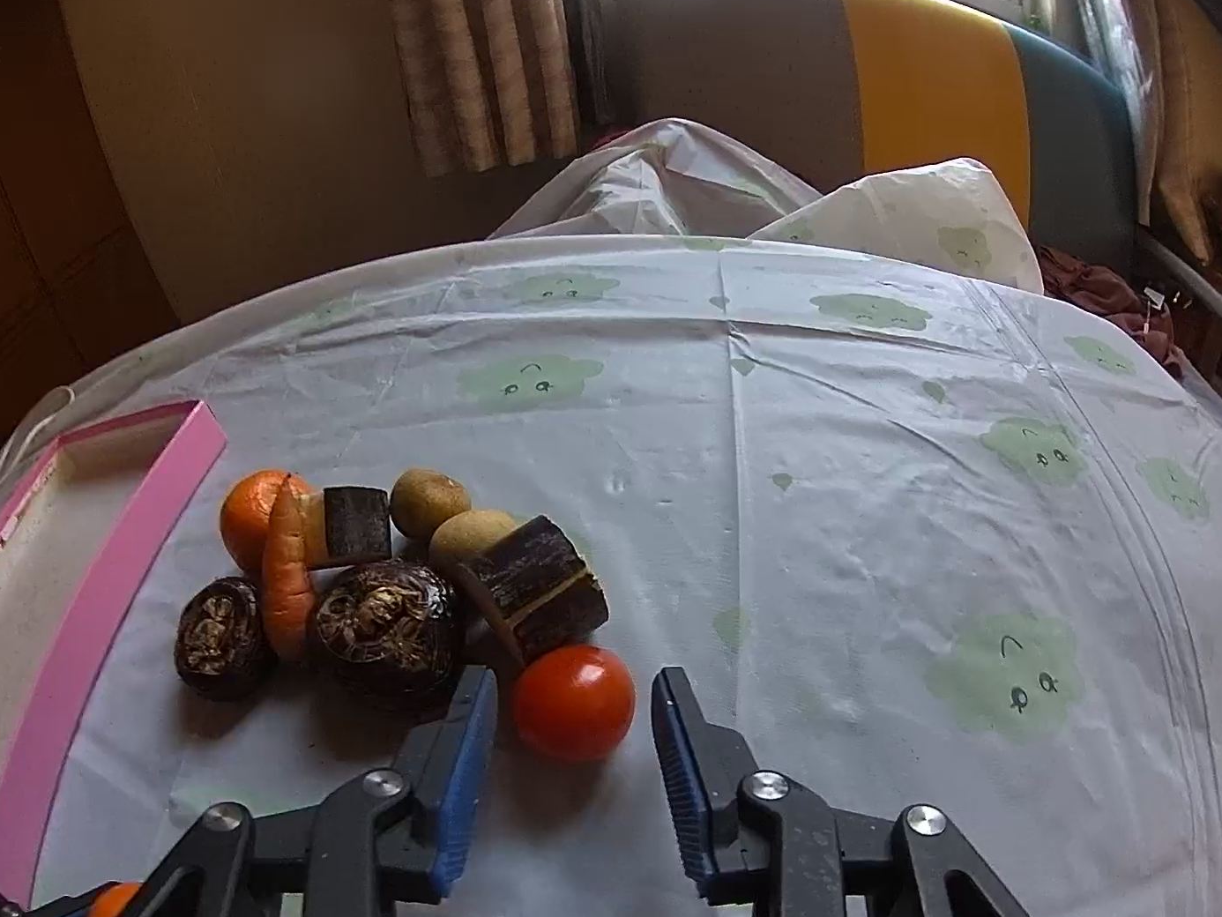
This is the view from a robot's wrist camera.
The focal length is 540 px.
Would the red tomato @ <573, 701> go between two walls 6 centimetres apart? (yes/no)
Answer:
Yes
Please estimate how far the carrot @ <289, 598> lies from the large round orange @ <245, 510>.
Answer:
4.4 centimetres
